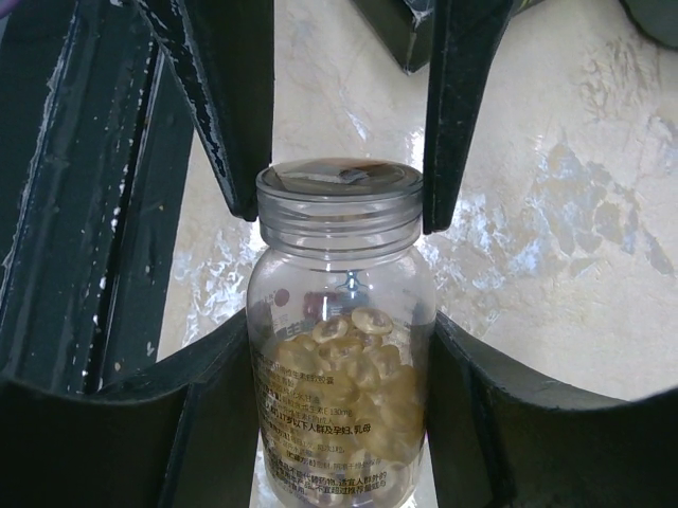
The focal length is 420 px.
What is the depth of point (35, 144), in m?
0.289
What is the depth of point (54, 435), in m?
0.042
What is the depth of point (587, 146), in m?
0.299
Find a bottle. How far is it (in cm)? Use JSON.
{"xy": [342, 288], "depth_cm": 9.3}
